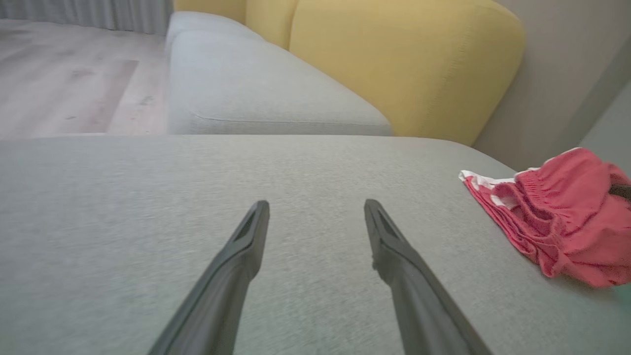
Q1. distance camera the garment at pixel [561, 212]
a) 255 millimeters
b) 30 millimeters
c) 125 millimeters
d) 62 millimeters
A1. a)

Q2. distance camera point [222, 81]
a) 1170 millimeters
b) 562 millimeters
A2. b)

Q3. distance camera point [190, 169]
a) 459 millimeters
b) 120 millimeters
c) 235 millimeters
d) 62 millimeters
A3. c)

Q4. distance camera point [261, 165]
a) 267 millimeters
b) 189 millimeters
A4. a)

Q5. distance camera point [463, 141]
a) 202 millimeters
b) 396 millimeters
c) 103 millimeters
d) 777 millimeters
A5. d)

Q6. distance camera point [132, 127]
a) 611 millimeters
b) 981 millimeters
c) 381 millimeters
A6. b)

